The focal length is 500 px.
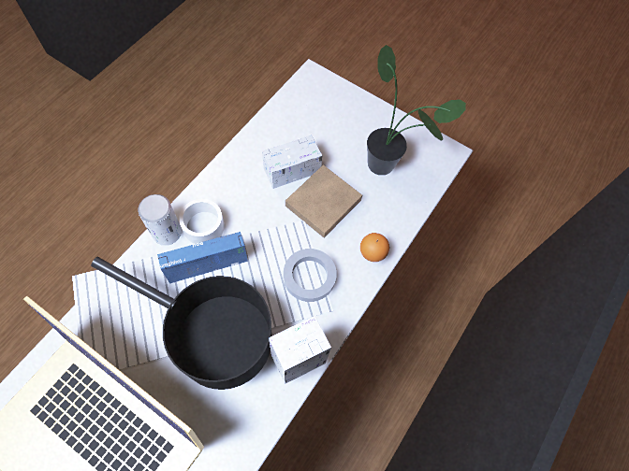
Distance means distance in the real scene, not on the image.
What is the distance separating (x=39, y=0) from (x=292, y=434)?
1.750 m

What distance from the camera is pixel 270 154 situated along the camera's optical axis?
1.138 meters

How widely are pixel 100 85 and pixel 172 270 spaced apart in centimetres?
144.3

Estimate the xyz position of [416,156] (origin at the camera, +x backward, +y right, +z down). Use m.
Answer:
(-1.244, 0.253, -0.197)

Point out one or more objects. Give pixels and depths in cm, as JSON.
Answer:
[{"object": "box", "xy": [291, 161], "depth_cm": 113.3}, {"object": "can", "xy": [160, 219], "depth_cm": 100.4}]

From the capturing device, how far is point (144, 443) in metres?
0.926

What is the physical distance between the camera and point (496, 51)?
2.298m

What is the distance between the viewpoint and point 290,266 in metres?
1.074

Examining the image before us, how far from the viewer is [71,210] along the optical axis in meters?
1.854

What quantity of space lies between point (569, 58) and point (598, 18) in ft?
1.095

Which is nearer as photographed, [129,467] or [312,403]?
[129,467]

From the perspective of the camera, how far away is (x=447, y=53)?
2279 mm

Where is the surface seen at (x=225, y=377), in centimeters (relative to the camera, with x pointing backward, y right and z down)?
(-99.0, -17.8, 28.2)

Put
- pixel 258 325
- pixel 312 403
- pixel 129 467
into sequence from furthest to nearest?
1. pixel 312 403
2. pixel 258 325
3. pixel 129 467

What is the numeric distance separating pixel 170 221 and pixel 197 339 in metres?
0.250

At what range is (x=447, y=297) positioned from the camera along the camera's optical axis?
1.781 metres

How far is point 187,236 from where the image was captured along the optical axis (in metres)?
1.095

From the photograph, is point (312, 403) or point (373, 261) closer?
point (373, 261)
